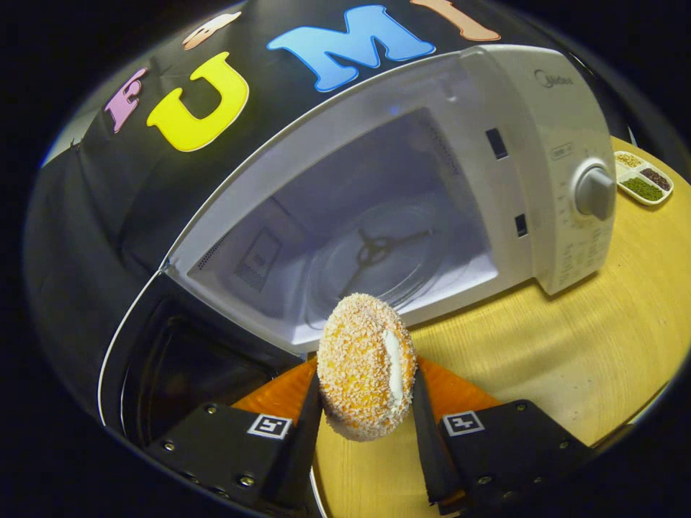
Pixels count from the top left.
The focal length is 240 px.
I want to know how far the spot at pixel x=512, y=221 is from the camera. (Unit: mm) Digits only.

142

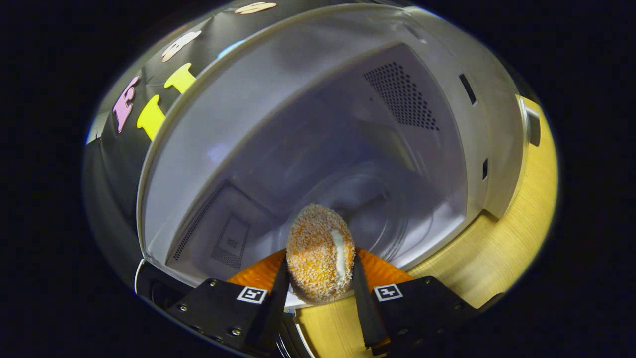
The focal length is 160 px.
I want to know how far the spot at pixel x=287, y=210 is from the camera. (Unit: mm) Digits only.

316

